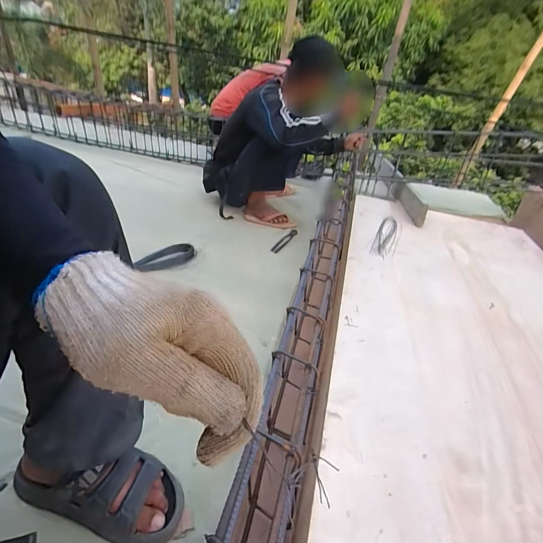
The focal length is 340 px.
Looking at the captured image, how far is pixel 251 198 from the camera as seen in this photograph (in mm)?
1650

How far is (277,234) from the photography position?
1.51m

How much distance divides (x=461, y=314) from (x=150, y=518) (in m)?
1.03

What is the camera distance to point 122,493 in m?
0.49

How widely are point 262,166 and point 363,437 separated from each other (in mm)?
1110

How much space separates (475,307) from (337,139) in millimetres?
1134

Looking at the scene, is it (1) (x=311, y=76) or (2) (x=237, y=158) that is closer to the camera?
(2) (x=237, y=158)

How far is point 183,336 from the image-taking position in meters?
0.19

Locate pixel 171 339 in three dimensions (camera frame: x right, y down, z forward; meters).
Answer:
(-0.056, 0.038, 0.191)

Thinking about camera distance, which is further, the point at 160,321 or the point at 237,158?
the point at 237,158

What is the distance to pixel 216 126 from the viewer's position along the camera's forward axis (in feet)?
8.52

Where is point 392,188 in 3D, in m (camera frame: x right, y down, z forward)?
(0.791, -0.539, 2.222)

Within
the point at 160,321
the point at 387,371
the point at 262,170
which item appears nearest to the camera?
the point at 160,321

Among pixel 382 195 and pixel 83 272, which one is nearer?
pixel 83 272

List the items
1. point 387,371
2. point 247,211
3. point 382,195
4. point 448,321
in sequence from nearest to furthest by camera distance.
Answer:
point 387,371 → point 448,321 → point 247,211 → point 382,195

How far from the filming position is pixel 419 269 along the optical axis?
4.553ft

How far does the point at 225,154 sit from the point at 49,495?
4.733 ft

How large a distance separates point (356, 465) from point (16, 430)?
0.61 m

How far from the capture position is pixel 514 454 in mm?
693

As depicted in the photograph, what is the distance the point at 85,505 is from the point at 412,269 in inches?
49.91

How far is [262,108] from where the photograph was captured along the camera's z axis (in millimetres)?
1402

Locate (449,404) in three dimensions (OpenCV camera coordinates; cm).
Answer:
(40.5, 30.3, 77.6)

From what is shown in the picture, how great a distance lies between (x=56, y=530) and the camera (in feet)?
1.58
